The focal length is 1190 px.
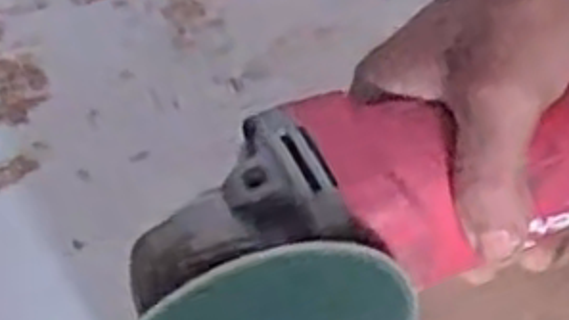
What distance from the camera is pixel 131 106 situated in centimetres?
51.3

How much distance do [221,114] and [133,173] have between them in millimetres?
47

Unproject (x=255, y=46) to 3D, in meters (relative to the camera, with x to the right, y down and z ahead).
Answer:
(-0.013, -0.051, 0.538)

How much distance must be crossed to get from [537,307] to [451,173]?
0.077m

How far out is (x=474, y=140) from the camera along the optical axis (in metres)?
0.363

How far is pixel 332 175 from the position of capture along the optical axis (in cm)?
36.9

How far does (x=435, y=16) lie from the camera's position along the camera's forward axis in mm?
399

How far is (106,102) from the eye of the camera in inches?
20.28

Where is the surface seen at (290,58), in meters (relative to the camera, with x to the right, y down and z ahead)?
(0.003, -0.045, 0.532)

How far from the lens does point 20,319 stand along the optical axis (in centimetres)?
50.5

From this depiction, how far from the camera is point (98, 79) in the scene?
1.722ft

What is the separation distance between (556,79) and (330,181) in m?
0.079

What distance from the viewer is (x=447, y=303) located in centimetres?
41.8

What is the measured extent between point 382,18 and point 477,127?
198 millimetres

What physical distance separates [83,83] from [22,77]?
0.029 metres

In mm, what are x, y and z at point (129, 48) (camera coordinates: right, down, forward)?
(-69, -49, 538)

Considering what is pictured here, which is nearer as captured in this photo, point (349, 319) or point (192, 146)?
point (349, 319)

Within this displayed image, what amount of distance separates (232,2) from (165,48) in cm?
4.2

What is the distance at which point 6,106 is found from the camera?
51.8cm
